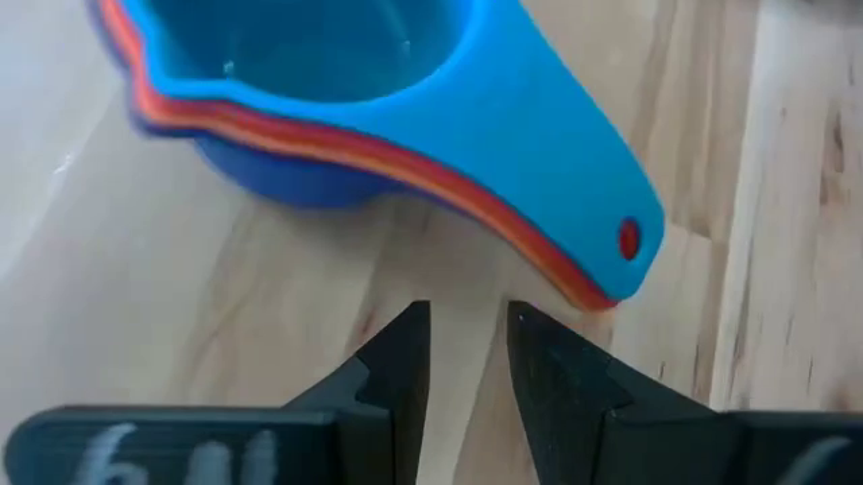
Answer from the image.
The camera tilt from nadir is 18 degrees.
